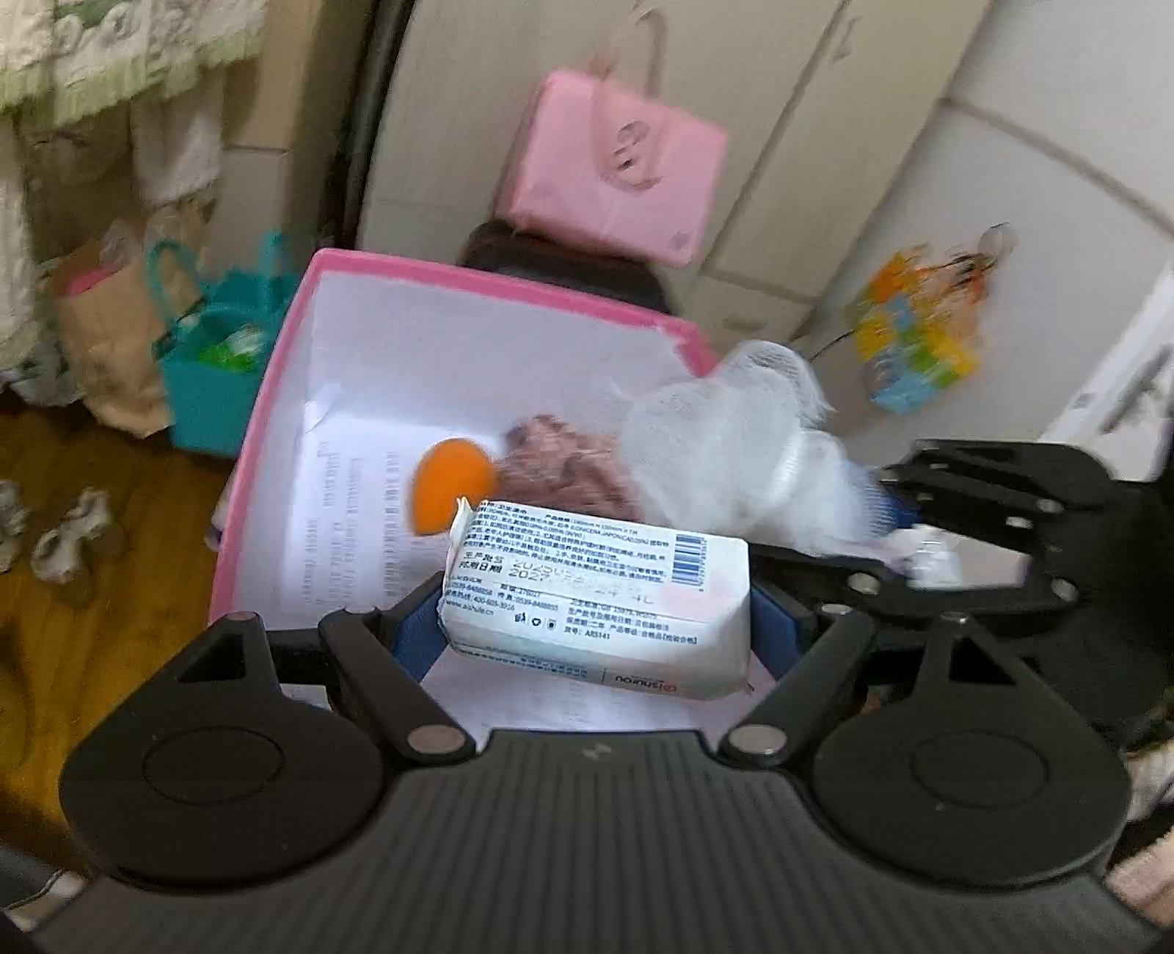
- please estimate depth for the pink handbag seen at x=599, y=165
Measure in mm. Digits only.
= 758
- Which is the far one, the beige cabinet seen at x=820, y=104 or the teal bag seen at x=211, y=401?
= beige cabinet
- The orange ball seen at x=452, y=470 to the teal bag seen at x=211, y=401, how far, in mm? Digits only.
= 660
